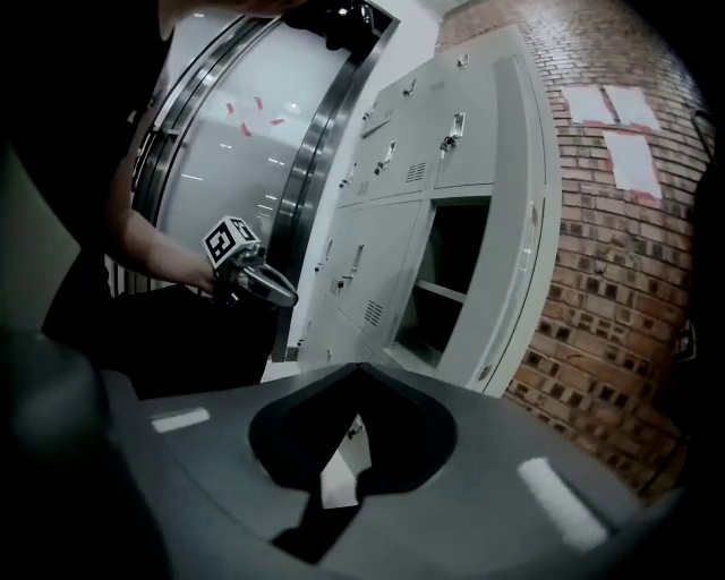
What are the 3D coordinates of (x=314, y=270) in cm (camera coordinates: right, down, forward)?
(-27.3, -9.8, 94.0)

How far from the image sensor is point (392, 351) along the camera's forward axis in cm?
45.4

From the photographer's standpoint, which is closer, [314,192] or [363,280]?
[363,280]

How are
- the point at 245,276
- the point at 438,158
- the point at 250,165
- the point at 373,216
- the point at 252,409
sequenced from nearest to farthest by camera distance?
1. the point at 252,409
2. the point at 245,276
3. the point at 438,158
4. the point at 373,216
5. the point at 250,165

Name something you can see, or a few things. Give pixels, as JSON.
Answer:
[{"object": "brick wall", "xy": [612, 282]}]

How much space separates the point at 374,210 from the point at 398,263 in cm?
27.2

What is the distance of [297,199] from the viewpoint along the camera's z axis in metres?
0.937

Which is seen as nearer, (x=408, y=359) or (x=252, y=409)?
(x=252, y=409)

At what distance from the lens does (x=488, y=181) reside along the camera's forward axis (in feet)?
0.984

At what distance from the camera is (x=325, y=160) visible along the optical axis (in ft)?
2.785

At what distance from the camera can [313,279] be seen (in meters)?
0.947

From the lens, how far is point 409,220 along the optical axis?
474mm

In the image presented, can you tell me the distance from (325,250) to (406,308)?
597 mm

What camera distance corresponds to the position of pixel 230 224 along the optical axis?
0.747ft

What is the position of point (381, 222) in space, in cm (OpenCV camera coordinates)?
(6.4, -22.7, 57.4)

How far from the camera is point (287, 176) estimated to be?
2.914ft

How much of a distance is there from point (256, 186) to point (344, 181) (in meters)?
0.531

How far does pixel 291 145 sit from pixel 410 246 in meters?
1.051
